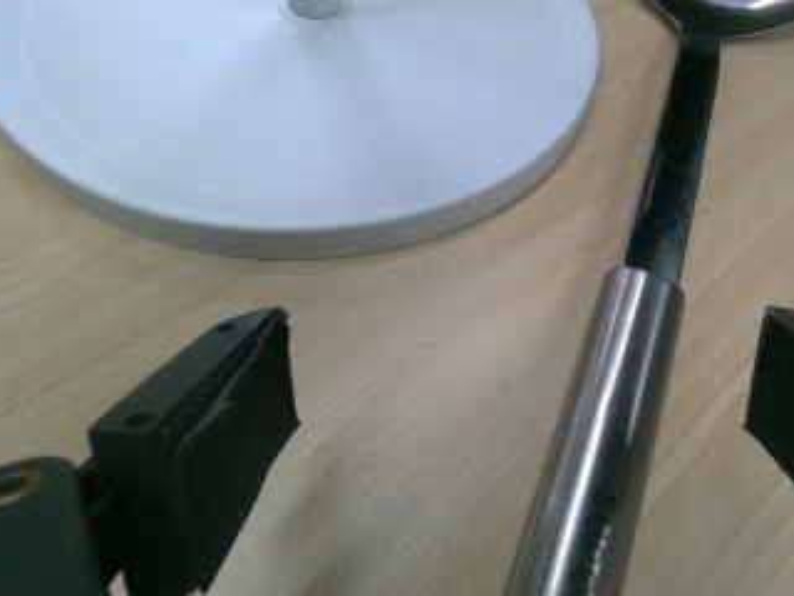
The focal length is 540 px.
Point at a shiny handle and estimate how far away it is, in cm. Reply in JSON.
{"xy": [574, 552], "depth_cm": 11.1}
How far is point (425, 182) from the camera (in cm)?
15.7
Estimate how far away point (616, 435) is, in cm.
12.5
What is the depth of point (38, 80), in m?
0.160
